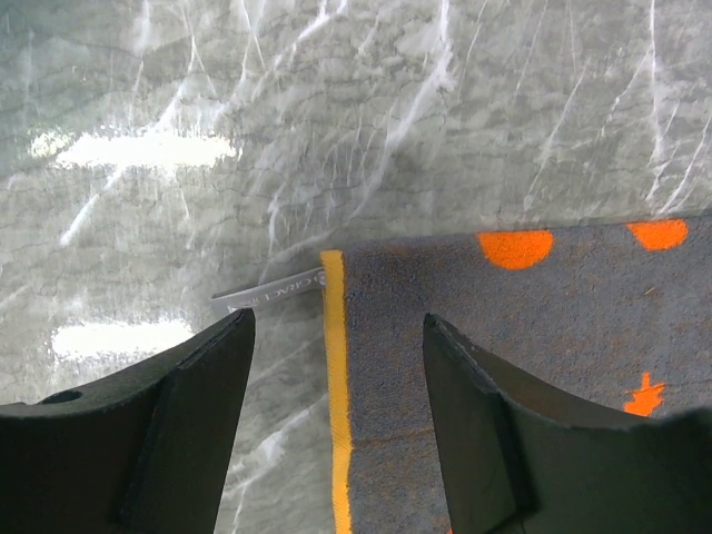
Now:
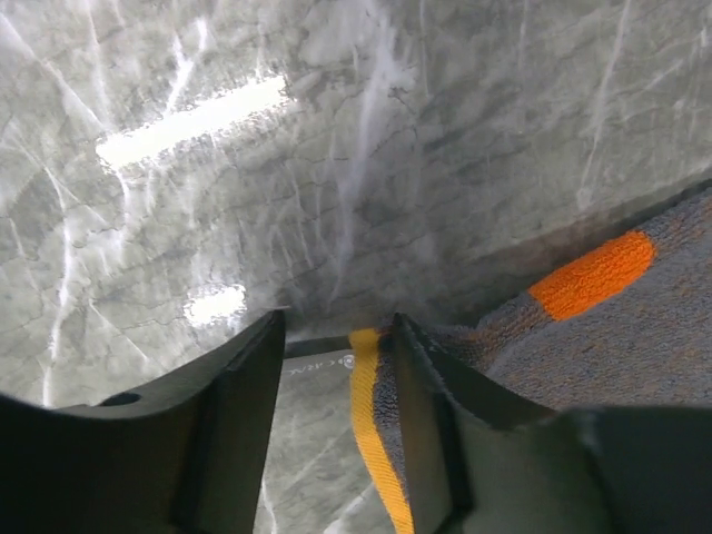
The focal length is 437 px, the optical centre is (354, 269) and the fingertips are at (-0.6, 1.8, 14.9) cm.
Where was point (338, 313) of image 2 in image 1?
[352, 228]
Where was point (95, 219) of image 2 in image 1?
[208, 88]
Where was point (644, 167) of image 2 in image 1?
[563, 196]
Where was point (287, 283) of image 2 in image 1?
[326, 191]
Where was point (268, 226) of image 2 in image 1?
[331, 143]
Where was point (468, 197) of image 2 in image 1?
[463, 174]
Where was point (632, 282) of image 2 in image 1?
[539, 261]
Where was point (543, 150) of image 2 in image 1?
[512, 162]
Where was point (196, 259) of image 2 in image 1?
[269, 148]
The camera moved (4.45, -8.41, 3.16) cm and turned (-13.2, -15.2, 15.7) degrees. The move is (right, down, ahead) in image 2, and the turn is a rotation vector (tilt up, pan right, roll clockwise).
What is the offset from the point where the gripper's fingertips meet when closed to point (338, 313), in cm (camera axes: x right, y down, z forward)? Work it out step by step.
In image 1: (352, 228)
Lens distortion: small
Without the rotation = (352, 228) rotated by (13.2, 15.2, -15.7) degrees = (446, 105)
Parallax in y = 105 - 313 = -208 px
Pixels from centre = 105 - 269 = -164 px
Depth = (focal length · move down - pixels from centre · move ahead) / parallax = (437 · (-8.41) - (-164) · 3.16) / (-208) = (-3675.17 - (-518.24)) / (-208) = -3156.93 / (-208) = 15.2 cm
Right of the camera = (x - centre x) · depth / focal length = (338 - 354) · 15.2 / 437 = -0.6 cm
Down from the camera = (y - centre y) · depth / focal length = (313 - 269) · 15.2 / 437 = 1.5 cm
Offset = (right, down, depth) - fingertips = (-0.6, 1.5, 15.2) - (-0.6, 1.8, 14.9) = (0.0, -0.3, 0.3) cm
Between the fingers? yes
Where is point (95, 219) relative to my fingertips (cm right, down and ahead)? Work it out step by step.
In image 1: (208, 88)
Lens distortion: small
Without the rotation = (208, 88) rotated by (13.2, 15.2, -15.7) degrees = (260, 10)
Parallax in y = 10 - 219 = -209 px
Pixels from centre = 10 - 269 = -259 px
Depth = (focal length · move down - pixels from centre · move ahead) / parallax = (437 · (-8.41) - (-259) · 3.16) / (-209) = (-3675.17 - (-818.44)) / (-209) = -2856.73 / (-209) = 13.7 cm
Right of the camera = (x - centre x) · depth / focal length = (95 - 354) · 13.7 / 437 = -8.1 cm
Down from the camera = (y - centre y) · depth / focal length = (219 - 269) · 13.7 / 437 = -1.6 cm
Offset = (right, down, depth) - fingertips = (-8.1, -1.6, 13.7) - (-0.6, 1.8, 14.9) = (-7.5, -3.4, -1.2) cm
Between the fingers? no
